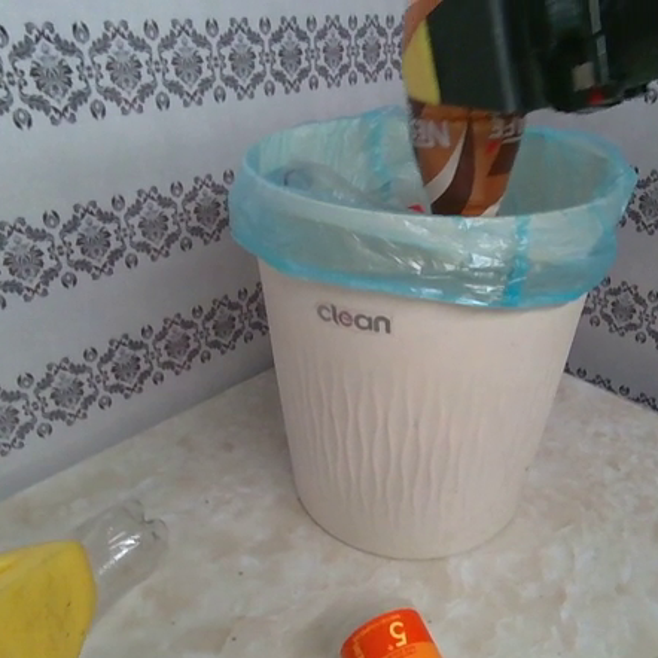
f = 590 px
Operator: The brown-labelled bottle located at (x=462, y=151) sits on which side of the fingers, left or right? Answer in a sentence.
Robot: The answer is right.
Operator: Distance of the brown-labelled bottle located at (x=462, y=151) from the lens? (Unit: centimetres) Tell me briefly.
Robot: Looks like 28.0 centimeters.
